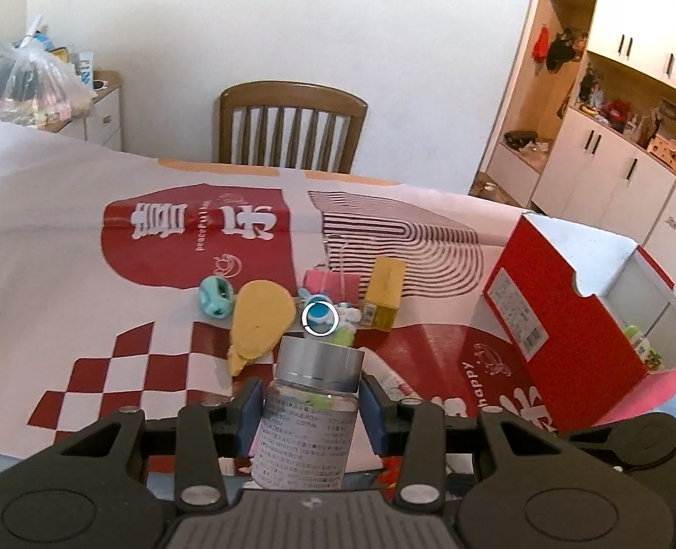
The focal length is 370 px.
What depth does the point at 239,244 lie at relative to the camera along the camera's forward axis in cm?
38.1

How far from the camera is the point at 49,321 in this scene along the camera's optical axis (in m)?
0.25

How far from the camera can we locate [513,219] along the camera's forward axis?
1.989 ft

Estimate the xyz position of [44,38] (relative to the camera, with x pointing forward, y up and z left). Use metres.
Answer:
(0.643, 0.696, 0.804)

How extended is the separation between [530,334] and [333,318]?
0.20m

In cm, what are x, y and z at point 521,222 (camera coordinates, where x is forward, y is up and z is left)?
(34.7, 5.4, -18.8)

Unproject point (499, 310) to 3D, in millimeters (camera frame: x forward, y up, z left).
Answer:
(380, -37, -177)

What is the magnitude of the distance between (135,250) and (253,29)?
2.927 feet

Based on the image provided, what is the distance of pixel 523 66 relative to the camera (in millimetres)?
2418

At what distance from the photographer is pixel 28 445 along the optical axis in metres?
0.17

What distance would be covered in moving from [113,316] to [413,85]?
115.6cm

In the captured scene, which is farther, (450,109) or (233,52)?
(450,109)

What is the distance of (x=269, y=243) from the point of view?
1.290 feet

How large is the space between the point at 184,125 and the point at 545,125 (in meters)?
2.74

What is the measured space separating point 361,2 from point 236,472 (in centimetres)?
118.5

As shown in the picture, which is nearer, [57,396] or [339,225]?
[57,396]

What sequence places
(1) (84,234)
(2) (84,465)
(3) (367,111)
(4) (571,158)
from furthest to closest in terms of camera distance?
(4) (571,158)
(3) (367,111)
(1) (84,234)
(2) (84,465)

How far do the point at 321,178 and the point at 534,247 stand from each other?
332 millimetres

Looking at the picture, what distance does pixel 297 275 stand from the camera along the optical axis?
1.205ft

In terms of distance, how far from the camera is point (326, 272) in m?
0.34

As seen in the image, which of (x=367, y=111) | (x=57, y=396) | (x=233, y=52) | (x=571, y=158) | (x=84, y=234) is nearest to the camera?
(x=57, y=396)

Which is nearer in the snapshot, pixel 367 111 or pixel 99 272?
pixel 99 272

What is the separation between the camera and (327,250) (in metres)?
0.41
